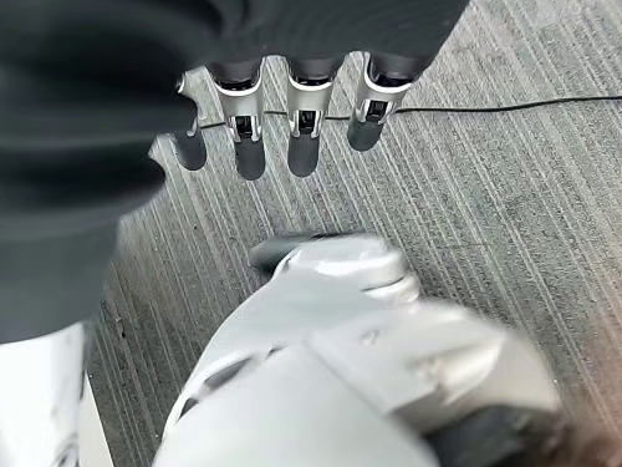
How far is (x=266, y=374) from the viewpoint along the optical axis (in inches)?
6.03

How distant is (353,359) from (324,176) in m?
0.54

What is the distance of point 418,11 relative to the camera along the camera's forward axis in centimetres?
7.6

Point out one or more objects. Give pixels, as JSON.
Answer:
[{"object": "grey striped carpet", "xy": [528, 197]}]

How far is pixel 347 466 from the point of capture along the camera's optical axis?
0.378 feet

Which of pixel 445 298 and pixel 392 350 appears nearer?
pixel 392 350

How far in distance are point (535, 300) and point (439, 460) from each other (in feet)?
1.91

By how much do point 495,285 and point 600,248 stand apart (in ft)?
0.49

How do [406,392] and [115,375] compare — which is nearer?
[406,392]

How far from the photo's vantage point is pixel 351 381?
148mm

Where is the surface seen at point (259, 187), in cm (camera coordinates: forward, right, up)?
(69.3, -9.2, 8.1)

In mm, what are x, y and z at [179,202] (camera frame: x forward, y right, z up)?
(709, -245, 57)

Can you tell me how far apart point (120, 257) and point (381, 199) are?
1.625 feet

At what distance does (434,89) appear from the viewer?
26.45 inches

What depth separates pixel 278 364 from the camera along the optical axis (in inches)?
6.25

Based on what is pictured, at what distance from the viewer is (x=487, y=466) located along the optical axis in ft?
0.43

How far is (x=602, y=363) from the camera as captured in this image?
619 millimetres

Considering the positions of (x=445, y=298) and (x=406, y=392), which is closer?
(x=406, y=392)
